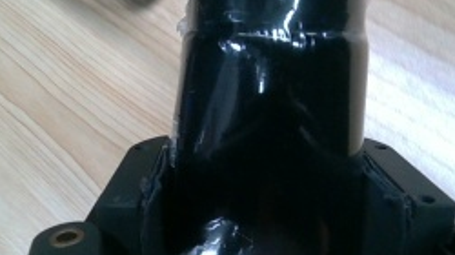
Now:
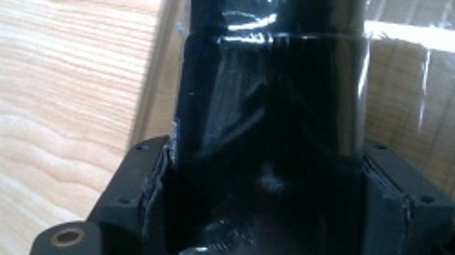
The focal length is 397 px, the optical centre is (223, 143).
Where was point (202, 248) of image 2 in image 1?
moved
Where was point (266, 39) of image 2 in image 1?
moved
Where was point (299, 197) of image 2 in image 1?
moved
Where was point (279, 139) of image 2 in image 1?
moved
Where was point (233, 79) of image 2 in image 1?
moved
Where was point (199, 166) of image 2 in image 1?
on the gripper
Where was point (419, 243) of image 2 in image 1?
on the gripper
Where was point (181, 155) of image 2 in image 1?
on the gripper
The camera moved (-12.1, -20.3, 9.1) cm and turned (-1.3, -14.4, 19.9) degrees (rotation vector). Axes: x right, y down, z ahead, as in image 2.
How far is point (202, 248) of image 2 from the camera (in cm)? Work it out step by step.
Match in image 1: it moved, so can't triangulate
Depth by eye: about 7.9 cm
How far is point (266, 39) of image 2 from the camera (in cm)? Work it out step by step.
Match in image 1: it moved, so can't triangulate
Depth by eye: about 7.5 cm
